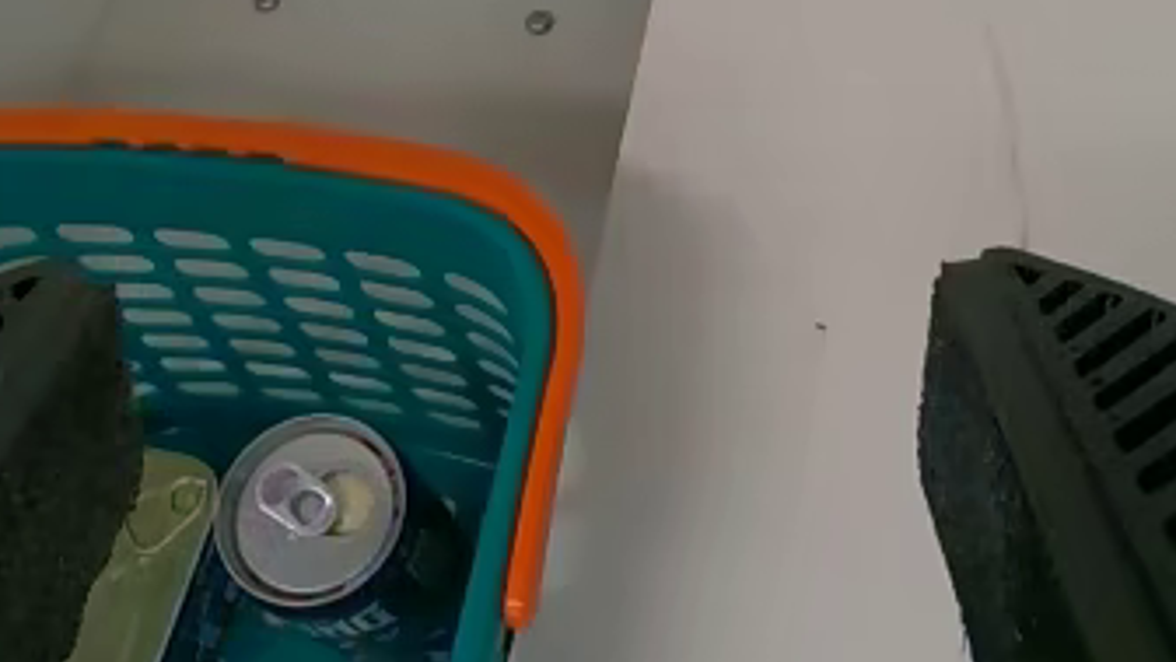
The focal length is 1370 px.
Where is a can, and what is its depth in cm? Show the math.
Position in the image: (334, 541)
Edge pixels: (308, 631), (396, 455)
Span in the image = √((396 - 308)² + (631 - 455)²) = 197 px
Physical span ≈ 5.3 cm
Depth = focal length · physical span / span in the image = 1370 · 5.3 / 197 = 36.9 cm
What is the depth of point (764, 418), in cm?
39.1
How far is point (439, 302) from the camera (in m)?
0.442
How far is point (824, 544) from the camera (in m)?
0.372
